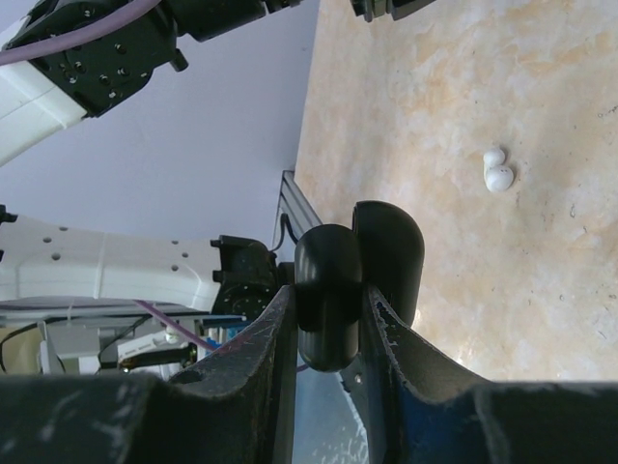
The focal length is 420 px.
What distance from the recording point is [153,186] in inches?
28.76

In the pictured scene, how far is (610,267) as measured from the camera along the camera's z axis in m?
0.19

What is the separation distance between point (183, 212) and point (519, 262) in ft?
2.07

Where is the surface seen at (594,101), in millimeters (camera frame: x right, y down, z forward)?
(144, -66, 198)

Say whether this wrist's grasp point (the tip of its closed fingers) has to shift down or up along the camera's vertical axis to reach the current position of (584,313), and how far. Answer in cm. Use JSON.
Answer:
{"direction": "down", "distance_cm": 2.0}

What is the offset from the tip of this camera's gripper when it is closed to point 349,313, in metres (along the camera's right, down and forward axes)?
(0.004, 0.005, -0.014)

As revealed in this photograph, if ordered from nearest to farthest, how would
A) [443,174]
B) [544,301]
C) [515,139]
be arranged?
[544,301] < [515,139] < [443,174]

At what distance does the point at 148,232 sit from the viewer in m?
0.77

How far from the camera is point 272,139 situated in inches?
29.37

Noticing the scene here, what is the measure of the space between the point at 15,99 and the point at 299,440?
561mm

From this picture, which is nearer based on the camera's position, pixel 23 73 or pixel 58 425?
pixel 58 425

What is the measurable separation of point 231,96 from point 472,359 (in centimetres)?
56.9

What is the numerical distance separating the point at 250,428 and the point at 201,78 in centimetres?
68.5

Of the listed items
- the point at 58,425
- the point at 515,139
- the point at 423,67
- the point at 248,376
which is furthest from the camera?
the point at 423,67

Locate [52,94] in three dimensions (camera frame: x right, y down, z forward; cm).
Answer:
(-16.0, -8.6, 27.4)

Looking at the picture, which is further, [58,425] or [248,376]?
[248,376]

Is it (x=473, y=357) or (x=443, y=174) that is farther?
(x=443, y=174)

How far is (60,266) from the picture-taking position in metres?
0.40

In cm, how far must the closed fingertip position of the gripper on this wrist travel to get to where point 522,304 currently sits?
15.2

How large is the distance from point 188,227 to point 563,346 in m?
0.68

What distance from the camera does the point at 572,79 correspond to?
210 mm

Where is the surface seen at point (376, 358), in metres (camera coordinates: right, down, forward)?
(0.016, 0.030, 0.098)

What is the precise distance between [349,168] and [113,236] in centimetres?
26.3

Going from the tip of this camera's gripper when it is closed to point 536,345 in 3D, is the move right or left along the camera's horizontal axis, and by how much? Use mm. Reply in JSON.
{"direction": "right", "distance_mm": 123}

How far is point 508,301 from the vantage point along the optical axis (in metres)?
0.25

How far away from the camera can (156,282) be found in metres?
0.43

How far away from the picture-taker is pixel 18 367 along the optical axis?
2.664ft
